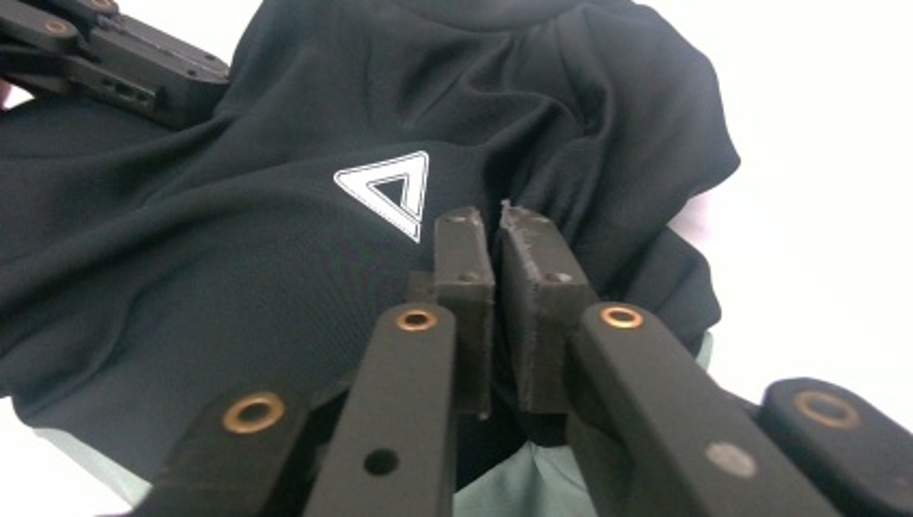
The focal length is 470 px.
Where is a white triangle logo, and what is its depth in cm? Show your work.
Pixel: (403, 169)
Opposite edges: (375, 210), (414, 154)
Size in pixels = sqrt((414 - 375)**2 + (210 - 154)**2) = 68 px
Actual size ~ 2.1 cm
Depth = focal length * actual size / size in pixels = 470 * 2.1 / 68 = 14.5 cm
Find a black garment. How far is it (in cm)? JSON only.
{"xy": [203, 274], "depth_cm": 13.5}
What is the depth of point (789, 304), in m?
0.118
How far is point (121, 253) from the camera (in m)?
0.133
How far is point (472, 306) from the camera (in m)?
0.082
